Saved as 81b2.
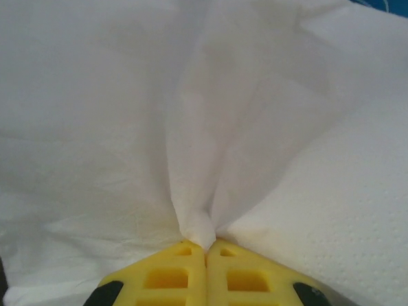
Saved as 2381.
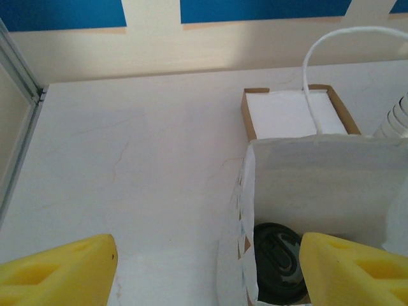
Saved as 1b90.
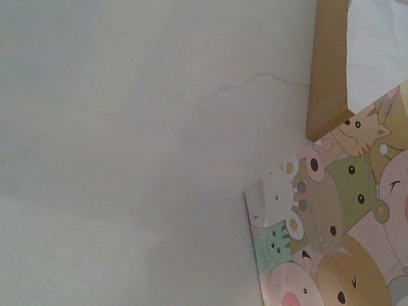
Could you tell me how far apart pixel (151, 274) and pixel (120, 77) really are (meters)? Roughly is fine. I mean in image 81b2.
~0.11 m
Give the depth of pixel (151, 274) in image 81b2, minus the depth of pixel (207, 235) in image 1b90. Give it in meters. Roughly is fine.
-0.24 m
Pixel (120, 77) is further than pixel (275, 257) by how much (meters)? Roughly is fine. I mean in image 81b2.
~0.07 m
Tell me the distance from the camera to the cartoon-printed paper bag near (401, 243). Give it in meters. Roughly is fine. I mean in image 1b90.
~0.19 m
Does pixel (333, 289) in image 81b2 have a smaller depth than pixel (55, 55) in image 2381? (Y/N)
Y
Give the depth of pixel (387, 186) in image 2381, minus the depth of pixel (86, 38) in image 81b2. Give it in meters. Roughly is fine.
0.10 m
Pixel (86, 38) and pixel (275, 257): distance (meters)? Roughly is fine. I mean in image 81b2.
~0.15 m
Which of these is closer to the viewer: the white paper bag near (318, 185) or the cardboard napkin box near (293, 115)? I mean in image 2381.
the white paper bag
